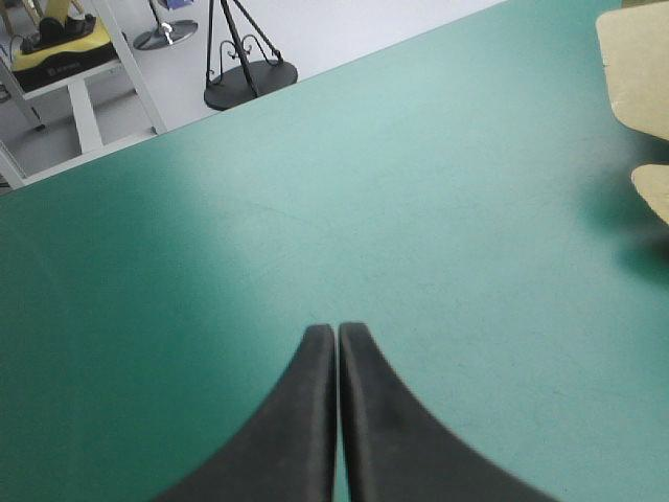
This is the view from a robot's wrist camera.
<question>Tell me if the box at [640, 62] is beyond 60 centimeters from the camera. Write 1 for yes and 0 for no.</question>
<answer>0</answer>
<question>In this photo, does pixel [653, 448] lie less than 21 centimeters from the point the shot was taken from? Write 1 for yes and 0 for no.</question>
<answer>0</answer>
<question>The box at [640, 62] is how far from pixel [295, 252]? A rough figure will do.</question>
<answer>approximately 32 centimeters</answer>
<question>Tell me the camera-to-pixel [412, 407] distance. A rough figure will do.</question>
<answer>approximately 8 centimeters</answer>
